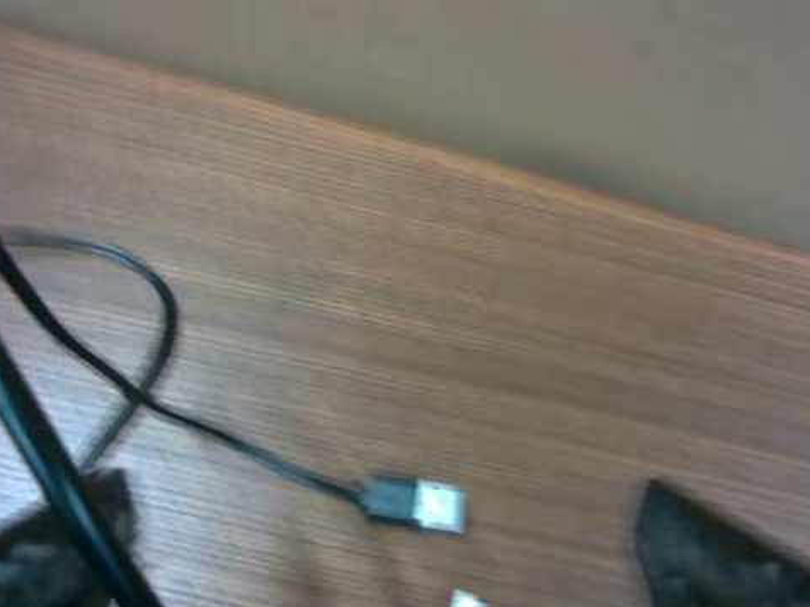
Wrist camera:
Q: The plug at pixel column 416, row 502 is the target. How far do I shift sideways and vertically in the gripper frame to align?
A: right by 0.8 centimetres, down by 5.7 centimetres
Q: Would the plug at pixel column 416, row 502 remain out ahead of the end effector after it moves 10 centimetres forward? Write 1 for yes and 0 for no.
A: 0
